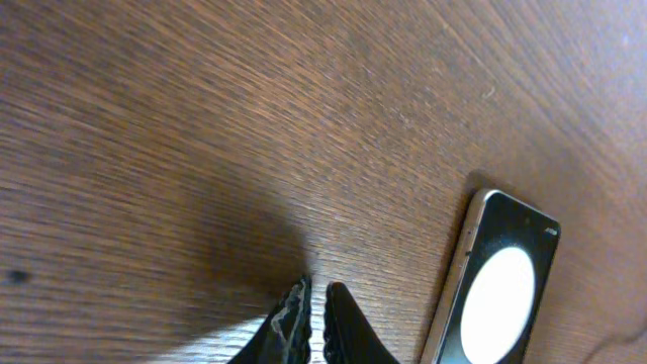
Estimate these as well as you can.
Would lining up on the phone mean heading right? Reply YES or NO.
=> YES
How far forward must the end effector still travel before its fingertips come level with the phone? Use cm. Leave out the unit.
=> 3.9
